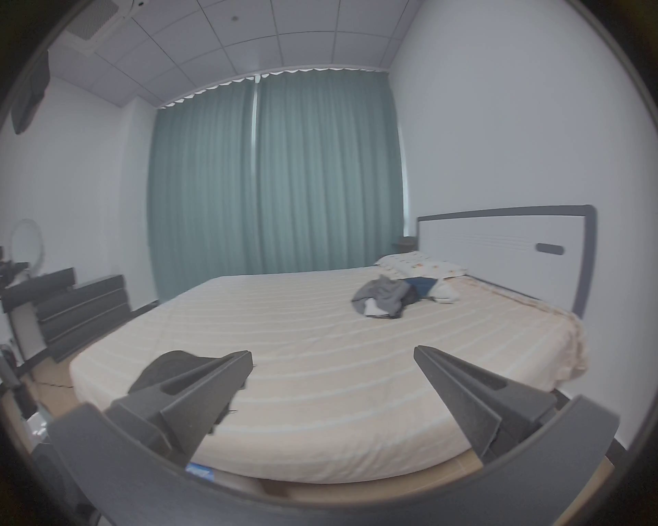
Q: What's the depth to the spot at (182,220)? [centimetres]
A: Approximately 172.8 centimetres
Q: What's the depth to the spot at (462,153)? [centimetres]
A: Approximately 90.9 centimetres
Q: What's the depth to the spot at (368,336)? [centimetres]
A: Approximately 55.9 centimetres
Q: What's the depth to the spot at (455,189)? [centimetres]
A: Approximately 106.0 centimetres
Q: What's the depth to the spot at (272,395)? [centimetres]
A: Approximately 33.4 centimetres
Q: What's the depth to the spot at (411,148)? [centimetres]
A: Approximately 154.0 centimetres
